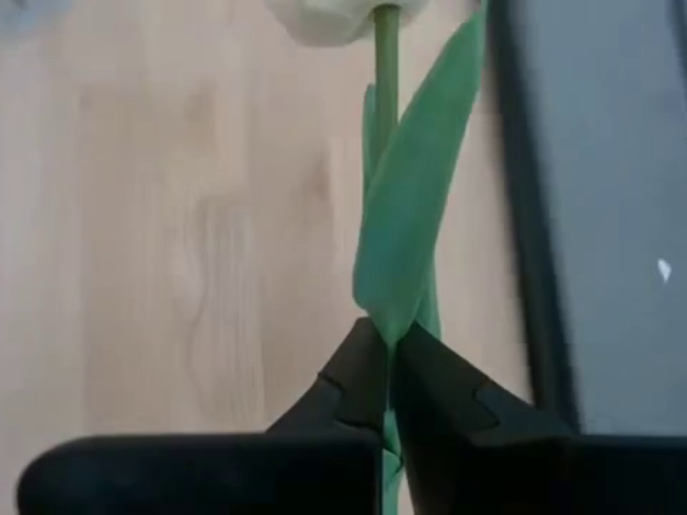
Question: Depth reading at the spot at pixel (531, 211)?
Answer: 11.3 in.

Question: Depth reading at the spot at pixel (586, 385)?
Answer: 11.1 in.

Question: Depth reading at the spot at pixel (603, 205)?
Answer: 12.0 in.

